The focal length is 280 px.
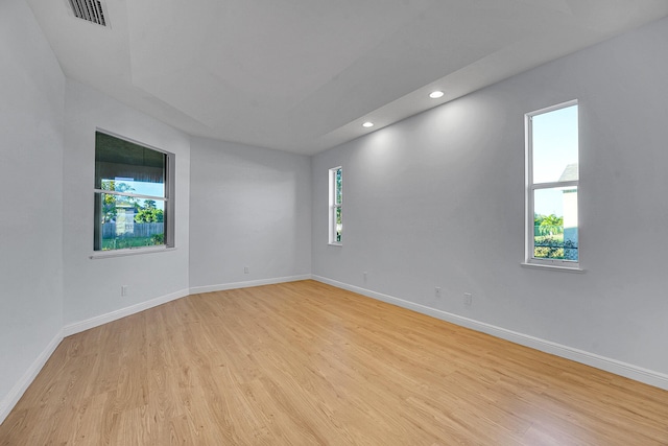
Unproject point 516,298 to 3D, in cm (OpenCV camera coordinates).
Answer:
(190, 78, 294)

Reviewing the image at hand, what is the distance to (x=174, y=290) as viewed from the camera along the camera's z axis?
4629 mm

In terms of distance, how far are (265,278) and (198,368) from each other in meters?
3.37

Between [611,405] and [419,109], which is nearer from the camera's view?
[611,405]

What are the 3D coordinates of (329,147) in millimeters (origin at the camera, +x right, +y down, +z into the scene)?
(-96, -1540, 5781)

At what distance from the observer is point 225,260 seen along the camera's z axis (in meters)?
5.31

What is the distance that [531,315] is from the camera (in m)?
2.82

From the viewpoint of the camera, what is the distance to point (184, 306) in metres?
4.23

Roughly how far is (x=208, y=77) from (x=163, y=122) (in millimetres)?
1917

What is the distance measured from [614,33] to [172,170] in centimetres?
549

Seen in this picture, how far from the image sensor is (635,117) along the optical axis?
225 centimetres

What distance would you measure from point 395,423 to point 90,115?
436cm

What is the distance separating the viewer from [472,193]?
336 centimetres

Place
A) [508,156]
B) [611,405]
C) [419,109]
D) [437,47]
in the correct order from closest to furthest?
[611,405], [437,47], [508,156], [419,109]

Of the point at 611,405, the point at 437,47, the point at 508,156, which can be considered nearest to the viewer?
the point at 611,405

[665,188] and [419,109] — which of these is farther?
[419,109]

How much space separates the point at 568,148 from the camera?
2.66 m

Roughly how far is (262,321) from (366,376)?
1.76 meters

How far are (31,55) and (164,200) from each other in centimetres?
252

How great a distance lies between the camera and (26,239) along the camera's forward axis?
215 cm

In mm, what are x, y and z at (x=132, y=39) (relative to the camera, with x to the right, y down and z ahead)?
(-1710, -1556, 2389)

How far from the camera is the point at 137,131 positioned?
3.91 metres

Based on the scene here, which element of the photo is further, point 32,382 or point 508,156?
point 508,156
